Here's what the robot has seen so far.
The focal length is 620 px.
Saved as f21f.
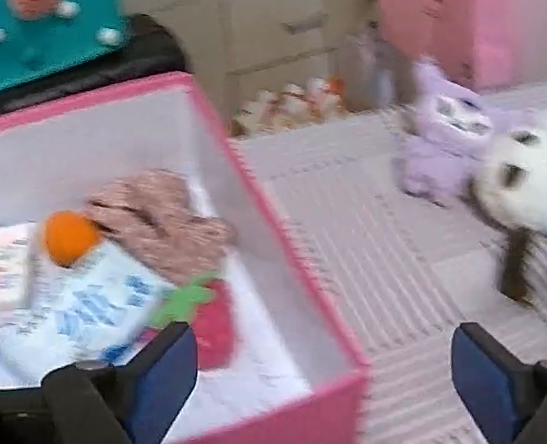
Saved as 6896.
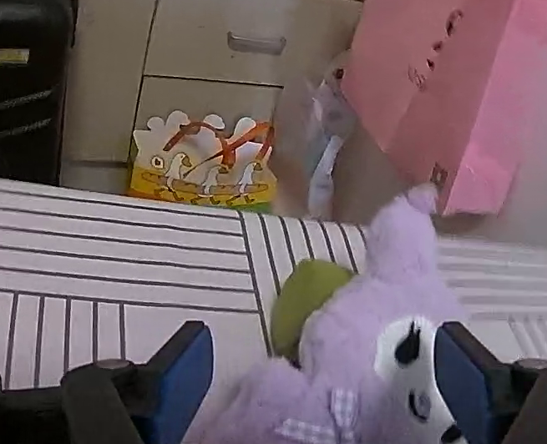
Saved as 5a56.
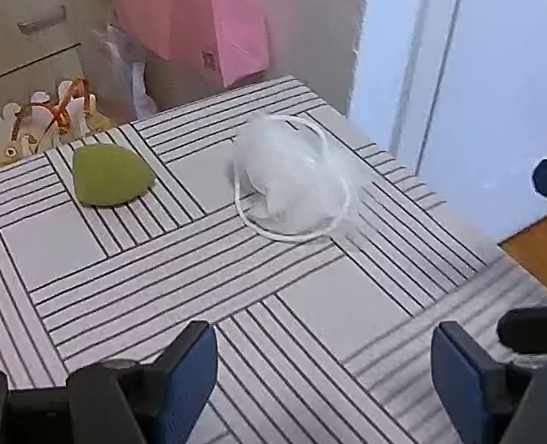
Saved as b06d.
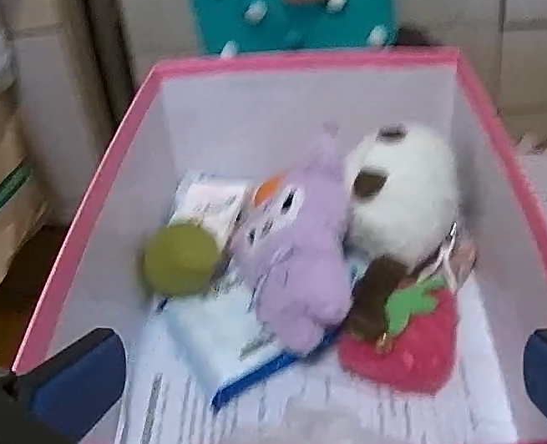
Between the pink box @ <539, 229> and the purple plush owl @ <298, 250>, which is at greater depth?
The purple plush owl
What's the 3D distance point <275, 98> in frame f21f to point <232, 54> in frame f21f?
About 0.155 metres
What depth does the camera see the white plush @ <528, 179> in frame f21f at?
About 0.429 metres
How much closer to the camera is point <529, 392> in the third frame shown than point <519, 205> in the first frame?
0.338 metres
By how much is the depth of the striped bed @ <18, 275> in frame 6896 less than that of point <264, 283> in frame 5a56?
0.144 metres
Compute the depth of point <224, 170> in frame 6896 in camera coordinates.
About 1.014 metres
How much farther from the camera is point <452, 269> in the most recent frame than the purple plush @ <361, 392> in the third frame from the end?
0.183 metres
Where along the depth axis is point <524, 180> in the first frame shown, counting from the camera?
About 0.430 metres
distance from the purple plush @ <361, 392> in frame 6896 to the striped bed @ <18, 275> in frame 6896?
About 0.133 metres
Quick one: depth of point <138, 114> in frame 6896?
About 1.029 metres
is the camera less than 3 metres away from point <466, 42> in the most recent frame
Yes
